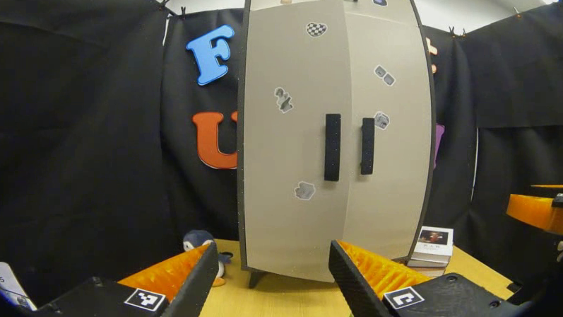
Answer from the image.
From the camera's point of view, is the tall beige cabinet at (335, 129) or the surface at (121, 76) farther away?
Answer:
surface at (121, 76)
Out of the surface at (150, 170) and the surface at (372, 1), which is closer in?
Answer:
surface at (372, 1)
Work out how far the tall beige cabinet at (335, 129) is from the surface at (150, 170). [inches]
Answer:
35.3
Is the surface at (360, 136) nearer than 9 inches to the camera or not?
Answer:
nope
How long would a straight line from the surface at (328, 303) to the surface at (121, 76) be? [inches]
Answer:
46.8
Please tell me whether the surface at (328, 303) or the surface at (188, 68) is farther from the camera.
Answer:
surface at (188, 68)
What depth does the camera see the surface at (380, 233) at? [inches]
Answer:
19.8
